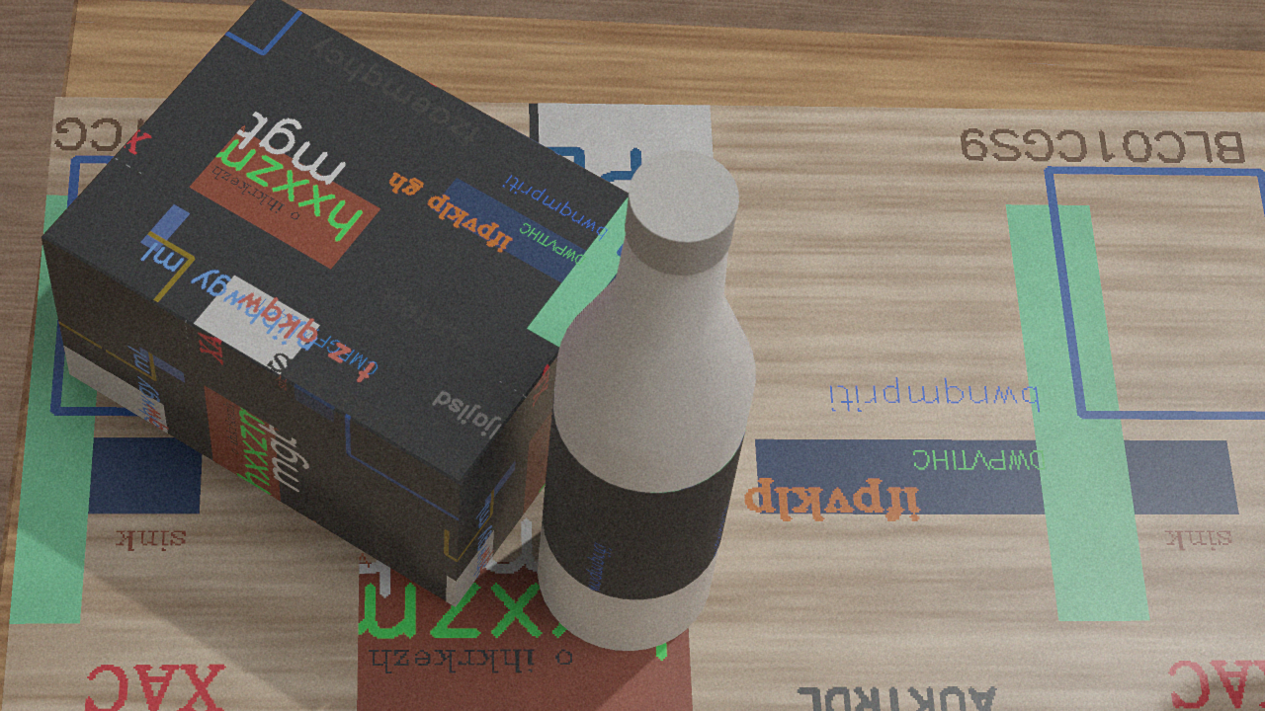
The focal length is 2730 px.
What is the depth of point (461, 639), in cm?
92.0
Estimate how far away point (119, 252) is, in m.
0.883
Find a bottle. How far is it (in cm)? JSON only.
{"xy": [648, 418], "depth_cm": 79.5}
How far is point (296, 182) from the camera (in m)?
0.901
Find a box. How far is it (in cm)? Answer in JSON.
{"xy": [339, 289], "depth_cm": 88.1}
